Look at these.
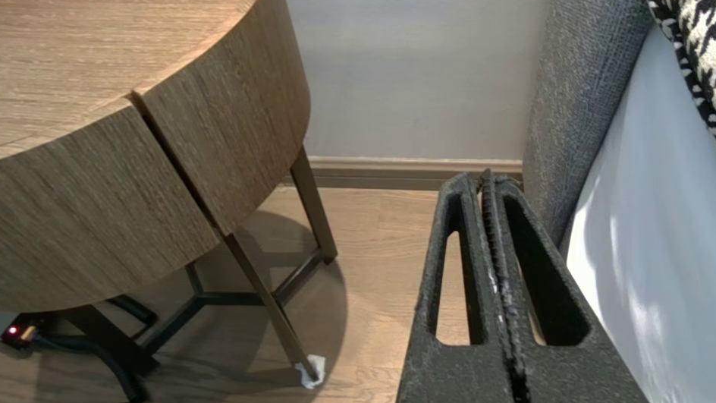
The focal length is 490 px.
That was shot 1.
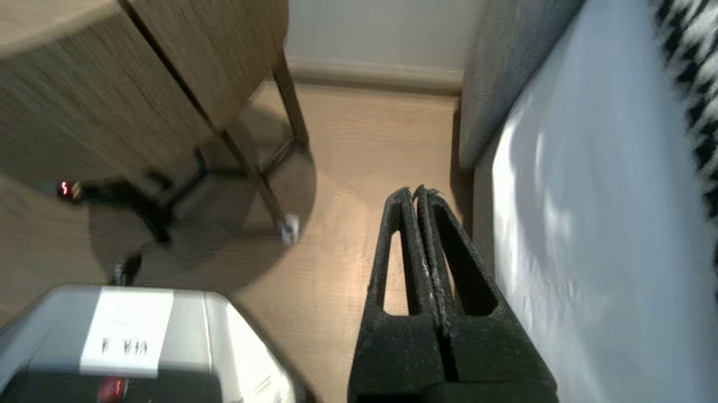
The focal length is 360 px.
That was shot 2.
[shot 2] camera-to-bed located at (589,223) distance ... 24.5 cm
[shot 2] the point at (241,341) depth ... 49.0 cm
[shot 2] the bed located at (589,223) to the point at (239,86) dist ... 33.3 cm
